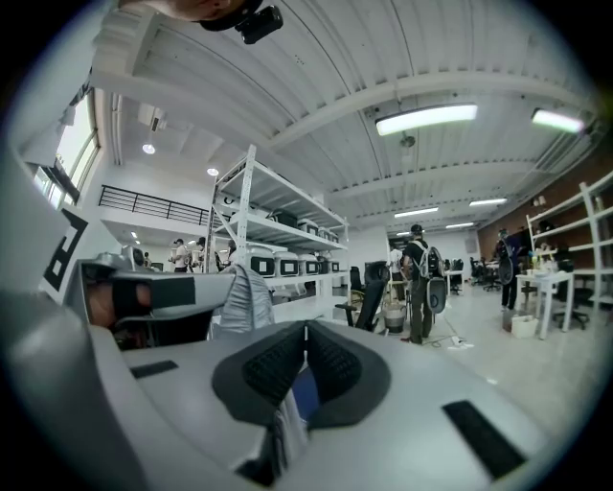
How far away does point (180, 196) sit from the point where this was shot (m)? 3.8
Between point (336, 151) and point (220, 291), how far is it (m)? 2.5
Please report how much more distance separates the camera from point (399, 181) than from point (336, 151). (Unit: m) 0.4
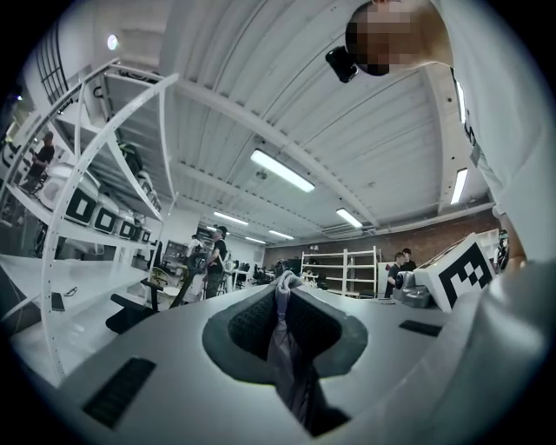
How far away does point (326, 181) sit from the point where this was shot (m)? 2.2
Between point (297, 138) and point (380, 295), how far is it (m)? 4.1
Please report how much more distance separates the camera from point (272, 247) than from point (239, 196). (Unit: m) 2.9
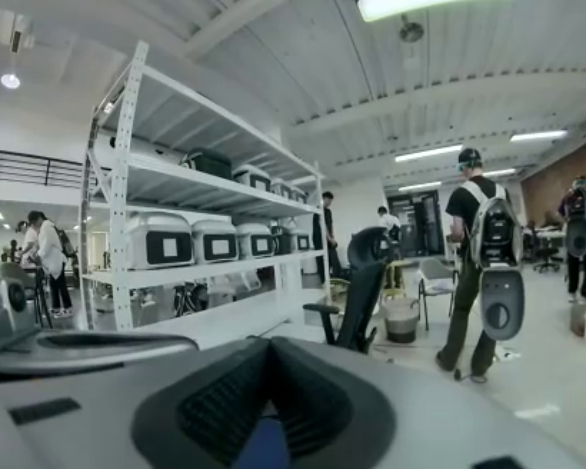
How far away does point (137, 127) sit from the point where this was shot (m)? 1.0
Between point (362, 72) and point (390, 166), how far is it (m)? 3.1
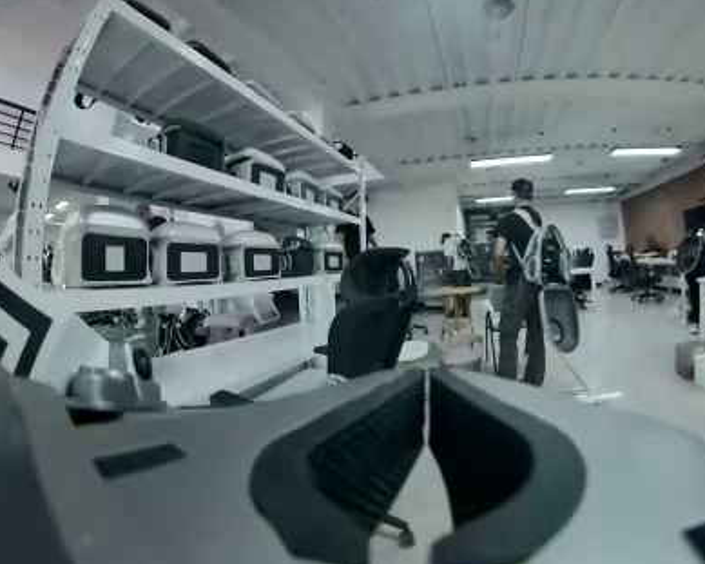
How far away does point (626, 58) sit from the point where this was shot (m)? 1.1
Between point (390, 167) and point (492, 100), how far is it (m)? 2.4
